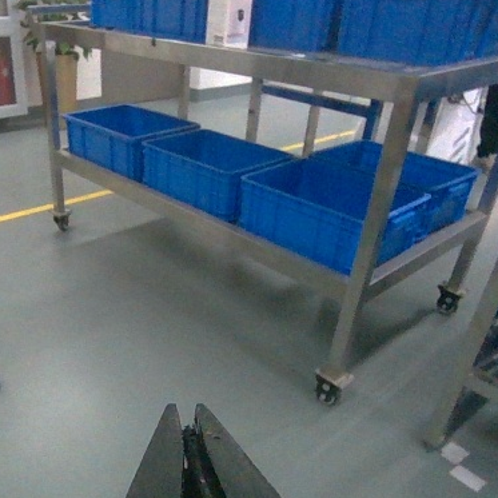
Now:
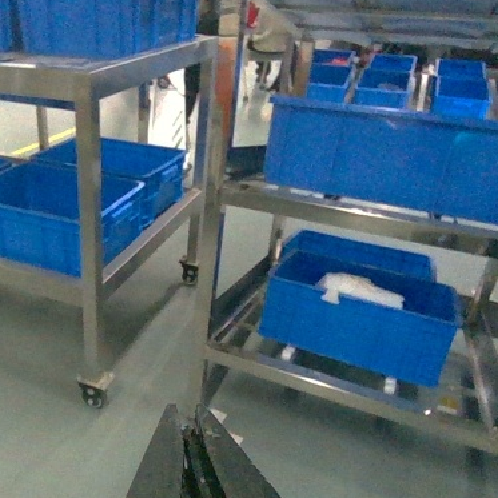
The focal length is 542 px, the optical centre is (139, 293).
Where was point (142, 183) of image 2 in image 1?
[428, 195]
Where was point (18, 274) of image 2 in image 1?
[283, 260]
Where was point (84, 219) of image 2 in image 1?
[370, 218]
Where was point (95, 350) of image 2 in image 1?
[343, 348]
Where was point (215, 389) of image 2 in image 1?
[463, 421]
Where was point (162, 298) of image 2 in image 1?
[410, 319]
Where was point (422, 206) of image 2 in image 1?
out of view
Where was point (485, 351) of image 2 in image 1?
out of view
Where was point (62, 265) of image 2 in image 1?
[329, 259]
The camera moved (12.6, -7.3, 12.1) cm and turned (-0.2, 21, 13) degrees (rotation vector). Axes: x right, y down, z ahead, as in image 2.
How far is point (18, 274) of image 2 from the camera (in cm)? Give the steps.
Same point in image 1: (283, 260)
Lens distortion: small
Corrected for the turn = (283, 260) rotated by (0.2, -21, -13) degrees = (72, 251)
Parallax in x = 72 - 18 = 54 px
Pixels from centre = 72 - 139 = -67 px
Depth = (focal length * move right - pixels from centre * move ahead) / parallax = (542 * 12.6 - (-67) * 12.1) / 54 = (6829.2 - (-810.7)) / 54 = 7639.9 / 54 = 141.5 cm
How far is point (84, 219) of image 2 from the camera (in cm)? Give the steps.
Same point in image 1: (370, 218)
Lens distortion: small
Corrected for the turn = (370, 218) rotated by (0.2, -21, -13) degrees = (140, 197)
Parallax in x = 140 - 84 = 56 px
Pixels from centre = 140 - 139 = 1 px
Depth = (focal length * move right - pixels from centre * move ahead) / parallax = (542 * 12.6 - 1 * 12.1) / 56 = (6829.2 - 12.1) / 56 = 6817.1 / 56 = 121.7 cm
